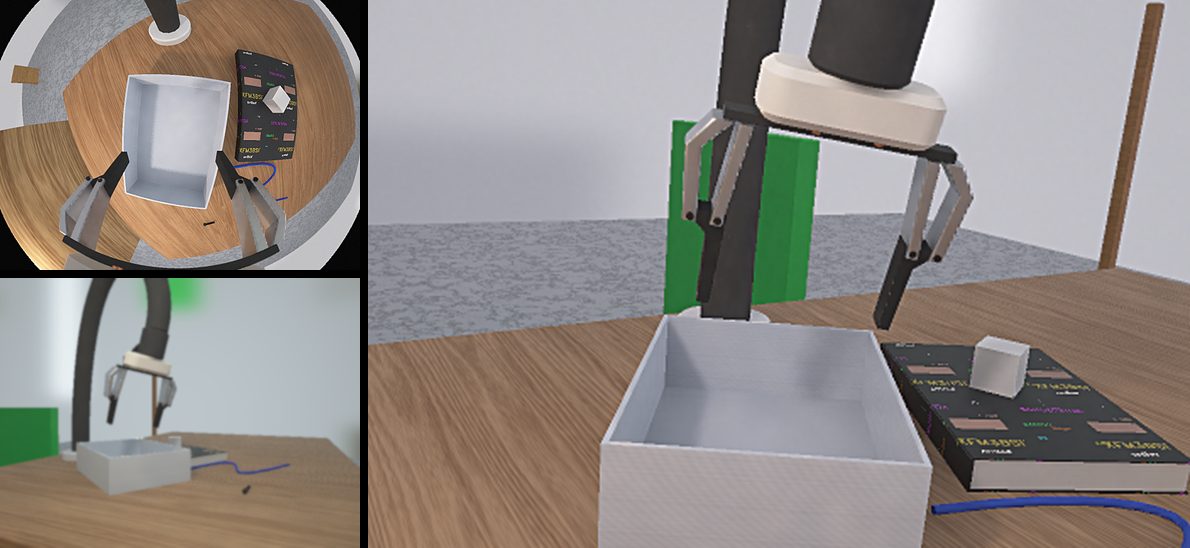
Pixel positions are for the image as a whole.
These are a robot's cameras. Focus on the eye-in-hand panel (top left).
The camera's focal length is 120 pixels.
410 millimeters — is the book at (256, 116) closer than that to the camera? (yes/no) yes
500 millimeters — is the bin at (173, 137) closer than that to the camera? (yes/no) yes
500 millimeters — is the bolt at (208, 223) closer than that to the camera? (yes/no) yes
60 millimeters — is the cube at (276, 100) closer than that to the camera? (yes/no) no
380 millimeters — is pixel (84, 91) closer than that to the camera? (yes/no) yes
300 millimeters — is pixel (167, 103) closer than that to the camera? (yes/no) yes
